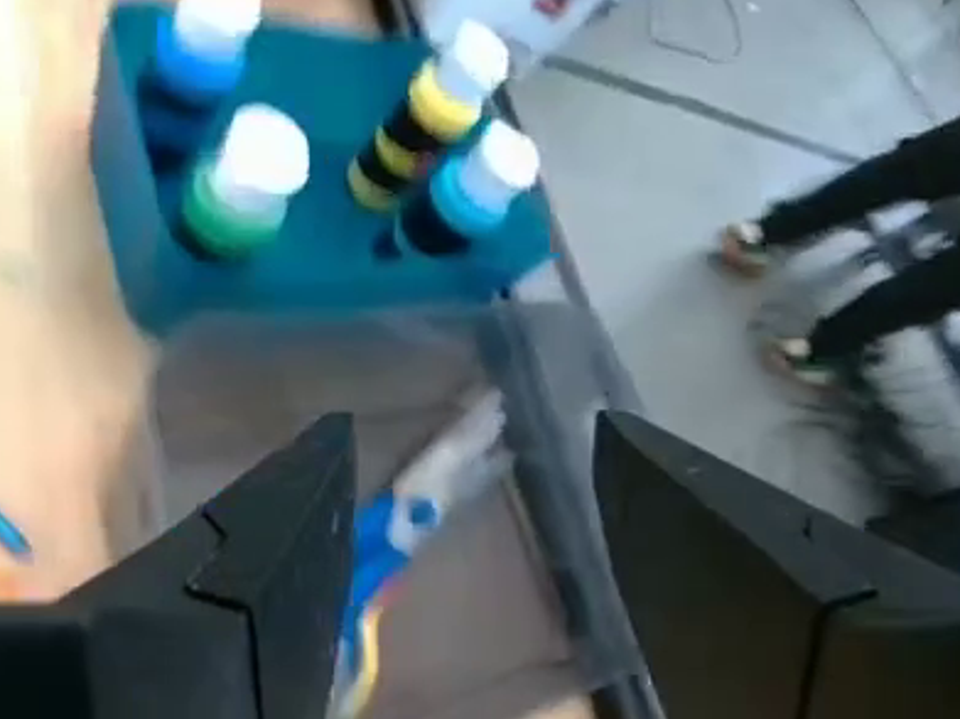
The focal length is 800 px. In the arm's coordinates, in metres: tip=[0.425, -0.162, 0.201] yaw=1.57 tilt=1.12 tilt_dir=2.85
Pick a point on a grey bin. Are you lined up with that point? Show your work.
Grey bin: pixel (418, 499)
Spot straight below the gripper: (106, 713)
Gap right in the picture ≈ 0.103 m
Gap up in the picture ≈ 0.089 m
Picture right, in the arm's axes = (cos(yaw), sin(yaw)) = (cos(1.57), sin(1.57)) = (0.001, 1.000)
Picture up, in the arm's axes = (-sin(yaw), cos(yaw)) = (-1.000, 0.001)
Move = gap right × picture right + gap up × picture up = 0.103 × (0.001, 1.000) + 0.089 × (-1.000, 0.001) = (-0.089, 0.103) m
Target = tip + move = (0.425, -0.162) + (-0.089, 0.103) = (0.336, -0.059) m
Length of the move = √((-0.089)² + 0.103²) = 0.136 m
Lined up (within 0.02 m)? 0.136 ≥ 0.02, so no
